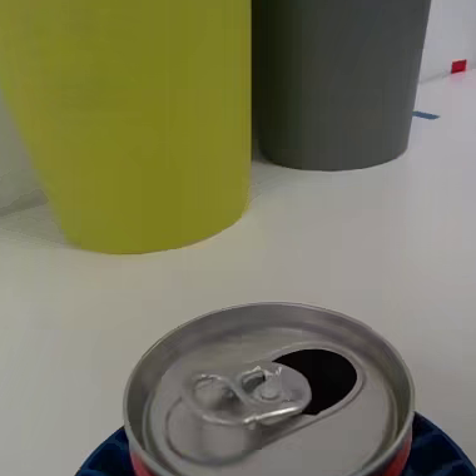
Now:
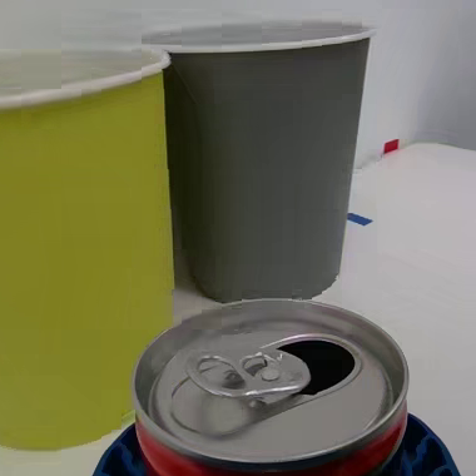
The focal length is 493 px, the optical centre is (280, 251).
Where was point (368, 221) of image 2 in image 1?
[436, 116]
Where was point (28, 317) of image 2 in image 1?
[122, 96]
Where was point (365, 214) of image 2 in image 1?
[432, 112]
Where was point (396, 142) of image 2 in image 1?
[464, 62]
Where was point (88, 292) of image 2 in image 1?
[176, 80]
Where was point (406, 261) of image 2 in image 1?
[475, 142]
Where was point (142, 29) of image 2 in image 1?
out of view
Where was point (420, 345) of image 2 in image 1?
out of view
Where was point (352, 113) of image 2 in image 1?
out of view
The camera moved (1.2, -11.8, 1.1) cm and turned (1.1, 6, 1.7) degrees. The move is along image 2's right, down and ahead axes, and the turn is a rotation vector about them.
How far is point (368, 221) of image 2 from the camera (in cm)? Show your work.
Same point in image 1: (436, 116)
Lens distortion: small
Without the rotation = (436, 116) rotated by (-1.1, -6, -1.7) degrees = (376, 126)
Parallax in y = 126 - 221 = -95 px
Pixels from centre = 126 - 251 = -125 px
Depth = (focal length · move down - pixels from centre · move ahead) / parallax = (493 · (-11.8) - (-125) · 1.1) / (-95) = (-5817.4 - (-137.5)) / (-95) = -5679.9 / (-95) = 59.8 cm
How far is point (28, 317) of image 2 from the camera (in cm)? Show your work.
Same point in image 1: (122, 96)
Lens distortion: small
Without the rotation = (122, 96) rotated by (-1.1, -6, -1.7) degrees = (59, 106)
Parallax in y = 106 - 317 = -211 px
Pixels from centre = 106 - 251 = -145 px
Depth = (focal length · move down - pixels from centre · move ahead) / parallax = (493 · (-11.8) - (-145) · 1.1) / (-211) = (-5817.4 - (-159.5)) / (-211) = -5657.9 / (-211) = 26.8 cm
